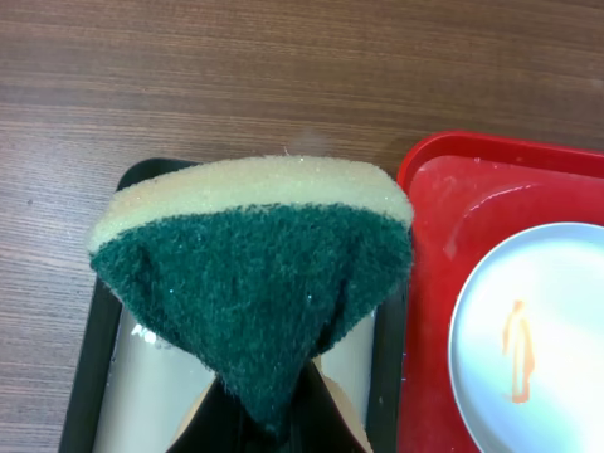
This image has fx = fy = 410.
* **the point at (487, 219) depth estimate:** 31.2 centimetres.
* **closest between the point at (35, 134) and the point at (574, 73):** The point at (35, 134).
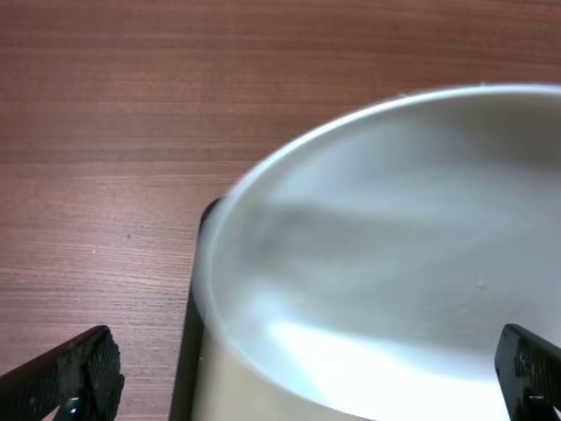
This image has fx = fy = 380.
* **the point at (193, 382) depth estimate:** 30.4 centimetres.
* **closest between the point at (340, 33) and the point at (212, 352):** The point at (212, 352).
